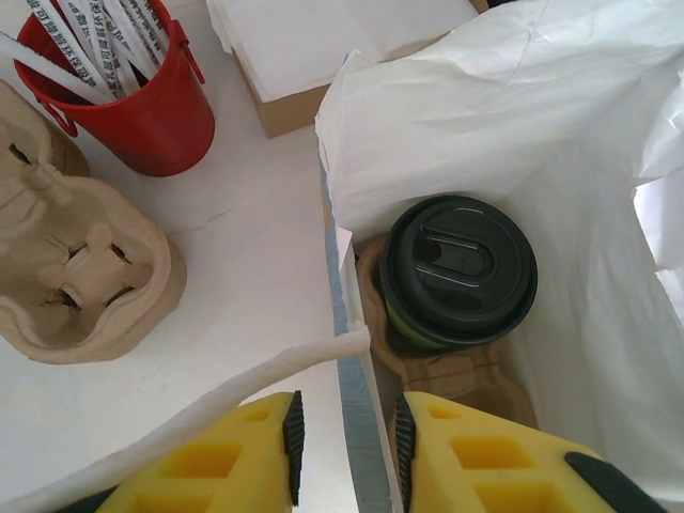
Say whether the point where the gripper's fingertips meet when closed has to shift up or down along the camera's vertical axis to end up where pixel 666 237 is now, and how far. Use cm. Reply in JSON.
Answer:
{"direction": "up", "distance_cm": 4.1}

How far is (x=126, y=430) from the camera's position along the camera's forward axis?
1.068 ft

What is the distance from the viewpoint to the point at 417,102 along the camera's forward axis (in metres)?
0.14

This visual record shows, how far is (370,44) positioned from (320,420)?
309 mm

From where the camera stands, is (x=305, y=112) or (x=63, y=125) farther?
(x=305, y=112)

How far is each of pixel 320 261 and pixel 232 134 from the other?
0.14 m

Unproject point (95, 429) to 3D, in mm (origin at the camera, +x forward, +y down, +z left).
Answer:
(325, 135, 193)

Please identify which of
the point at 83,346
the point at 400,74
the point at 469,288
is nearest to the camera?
the point at 400,74

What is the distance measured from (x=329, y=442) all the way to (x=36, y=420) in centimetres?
22.9

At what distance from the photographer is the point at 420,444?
68 millimetres

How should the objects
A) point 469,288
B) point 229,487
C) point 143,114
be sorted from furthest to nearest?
point 143,114 → point 469,288 → point 229,487

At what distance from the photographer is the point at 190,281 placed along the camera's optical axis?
350 mm

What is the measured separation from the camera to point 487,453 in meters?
0.07

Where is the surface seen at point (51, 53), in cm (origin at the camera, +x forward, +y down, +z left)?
(27.8, -13.5, 19.5)

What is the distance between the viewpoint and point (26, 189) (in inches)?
10.38

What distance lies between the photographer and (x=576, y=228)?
0.651ft

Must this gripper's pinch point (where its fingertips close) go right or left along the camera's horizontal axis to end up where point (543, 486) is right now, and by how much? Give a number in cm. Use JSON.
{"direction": "right", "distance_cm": 2.6}

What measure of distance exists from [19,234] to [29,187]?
1.20 inches

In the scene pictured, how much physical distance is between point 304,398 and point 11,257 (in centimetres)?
22.4

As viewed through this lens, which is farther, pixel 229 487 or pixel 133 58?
pixel 133 58

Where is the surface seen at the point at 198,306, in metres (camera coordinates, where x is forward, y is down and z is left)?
(0.346, 0.041, 0.119)

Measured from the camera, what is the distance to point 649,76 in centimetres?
13.7

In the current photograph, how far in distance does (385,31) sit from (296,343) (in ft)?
0.89

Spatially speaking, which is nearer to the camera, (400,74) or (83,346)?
(400,74)

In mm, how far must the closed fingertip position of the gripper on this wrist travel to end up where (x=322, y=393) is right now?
255

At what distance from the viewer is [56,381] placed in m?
0.33

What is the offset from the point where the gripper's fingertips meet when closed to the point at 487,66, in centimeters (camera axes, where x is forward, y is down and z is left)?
(3.0, -9.1, -4.1)
